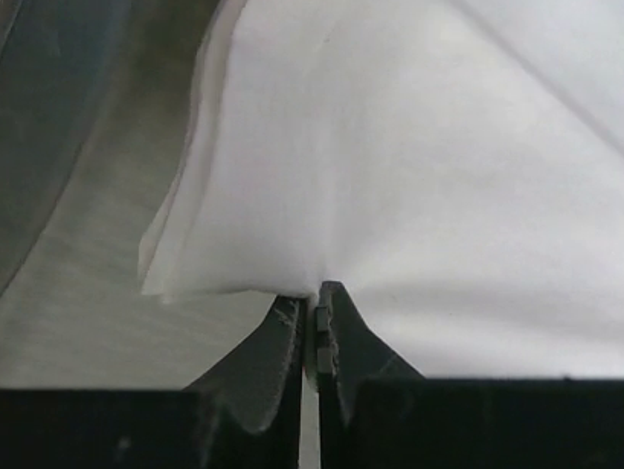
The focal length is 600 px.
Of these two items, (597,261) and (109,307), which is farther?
(597,261)

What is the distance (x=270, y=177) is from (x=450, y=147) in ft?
0.21

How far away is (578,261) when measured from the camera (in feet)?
0.77

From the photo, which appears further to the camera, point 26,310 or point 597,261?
point 597,261

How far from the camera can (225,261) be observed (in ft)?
0.61

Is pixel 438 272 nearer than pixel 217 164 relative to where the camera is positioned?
No

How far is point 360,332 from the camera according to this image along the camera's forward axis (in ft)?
0.35

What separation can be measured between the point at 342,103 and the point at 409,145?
2.8cm

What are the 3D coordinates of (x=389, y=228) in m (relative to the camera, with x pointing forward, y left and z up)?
(0.208, -0.027, 0.002)

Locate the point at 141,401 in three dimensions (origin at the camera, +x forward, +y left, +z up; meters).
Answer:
(0.034, 0.010, -0.009)

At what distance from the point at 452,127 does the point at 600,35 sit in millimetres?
62

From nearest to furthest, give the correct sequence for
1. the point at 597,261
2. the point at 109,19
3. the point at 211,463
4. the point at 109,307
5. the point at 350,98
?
the point at 211,463 → the point at 109,19 → the point at 350,98 → the point at 109,307 → the point at 597,261

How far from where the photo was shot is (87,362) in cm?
22.0

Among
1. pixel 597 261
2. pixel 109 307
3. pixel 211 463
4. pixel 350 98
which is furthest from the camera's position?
pixel 597 261

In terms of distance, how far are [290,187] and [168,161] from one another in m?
0.04

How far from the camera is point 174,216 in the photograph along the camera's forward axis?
185mm

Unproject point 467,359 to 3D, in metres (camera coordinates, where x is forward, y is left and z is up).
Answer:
(0.234, -0.061, -0.049)

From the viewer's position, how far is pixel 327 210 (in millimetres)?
198

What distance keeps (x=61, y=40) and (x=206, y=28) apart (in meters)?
0.04

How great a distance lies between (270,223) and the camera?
18.6cm

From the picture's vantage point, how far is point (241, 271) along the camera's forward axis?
0.19m

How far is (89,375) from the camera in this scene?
0.22 m
